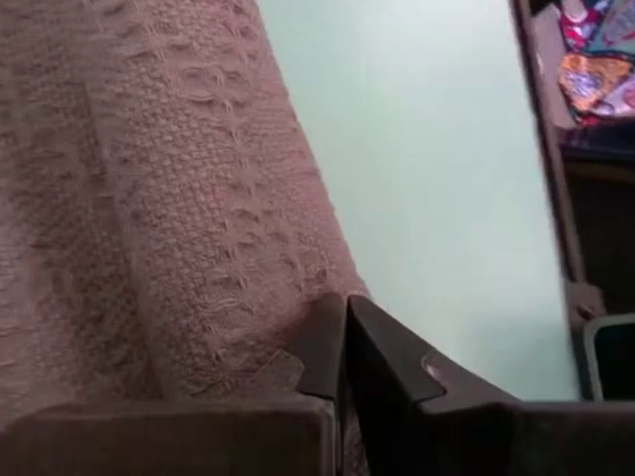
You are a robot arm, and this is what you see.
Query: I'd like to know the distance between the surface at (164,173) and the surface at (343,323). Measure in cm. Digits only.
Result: 5.1
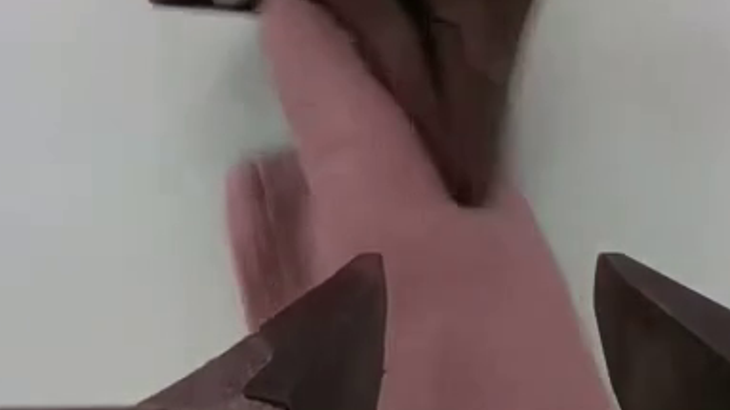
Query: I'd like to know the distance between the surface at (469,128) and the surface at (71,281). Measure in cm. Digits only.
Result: 14.4
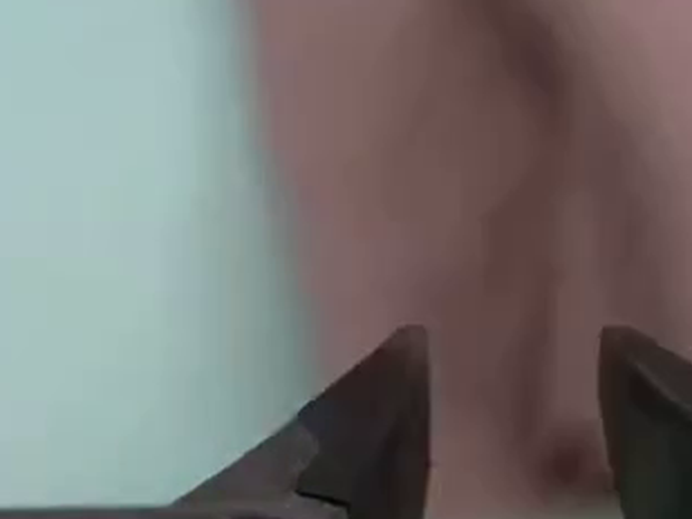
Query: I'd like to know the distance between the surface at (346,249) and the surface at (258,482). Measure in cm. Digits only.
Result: 12.0
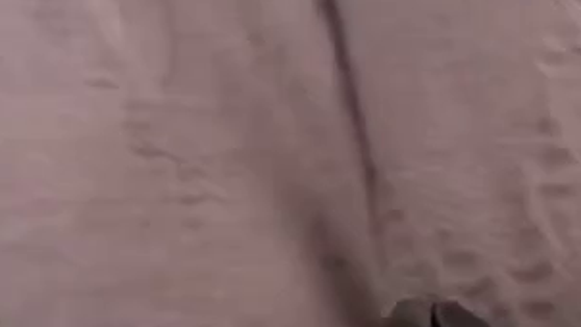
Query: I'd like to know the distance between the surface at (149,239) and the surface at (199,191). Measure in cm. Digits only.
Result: 1.6
